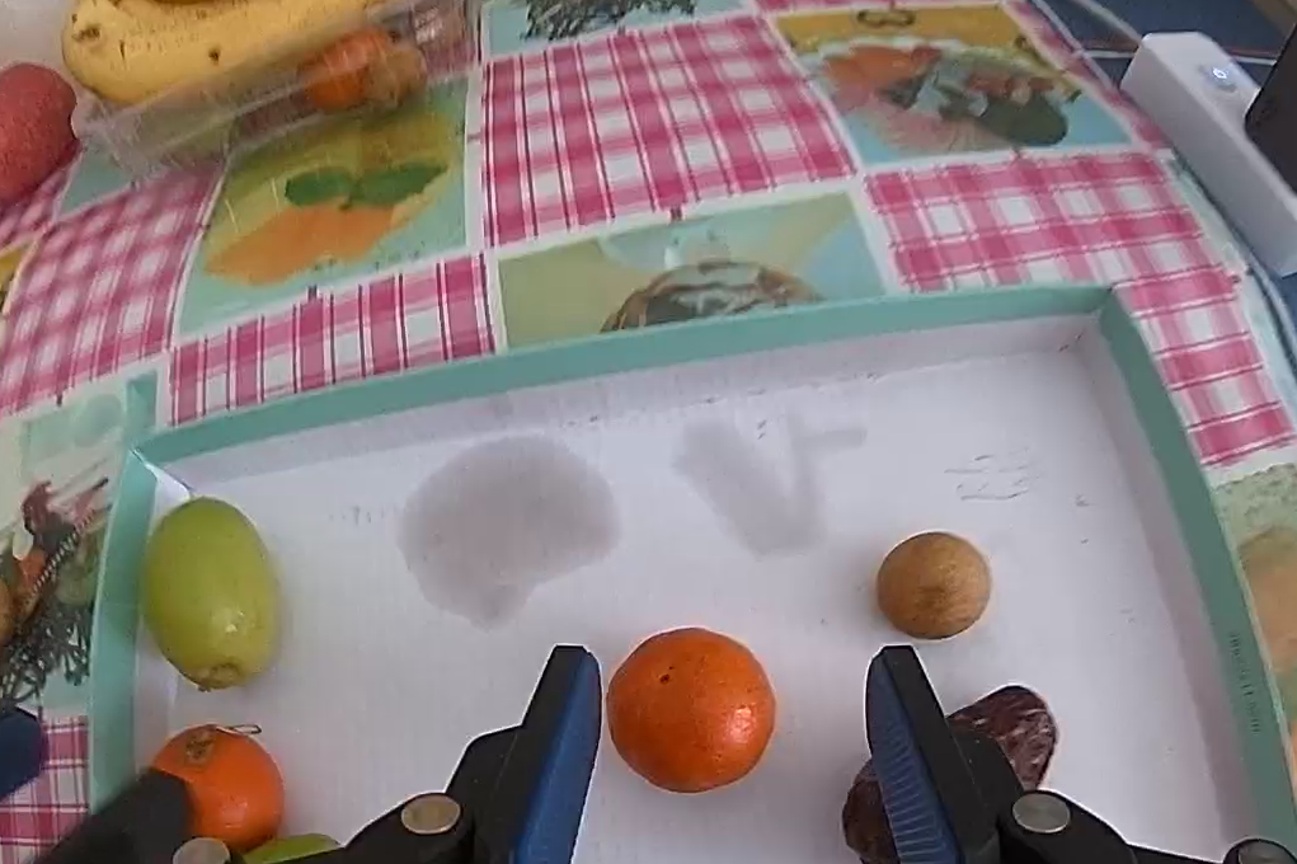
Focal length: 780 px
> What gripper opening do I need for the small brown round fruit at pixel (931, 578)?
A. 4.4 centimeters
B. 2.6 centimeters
B
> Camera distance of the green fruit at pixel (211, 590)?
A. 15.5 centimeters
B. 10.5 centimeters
A
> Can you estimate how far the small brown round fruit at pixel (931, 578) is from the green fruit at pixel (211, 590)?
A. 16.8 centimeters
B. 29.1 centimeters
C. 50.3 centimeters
A
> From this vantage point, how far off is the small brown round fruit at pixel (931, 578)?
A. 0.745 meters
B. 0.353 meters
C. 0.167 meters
C
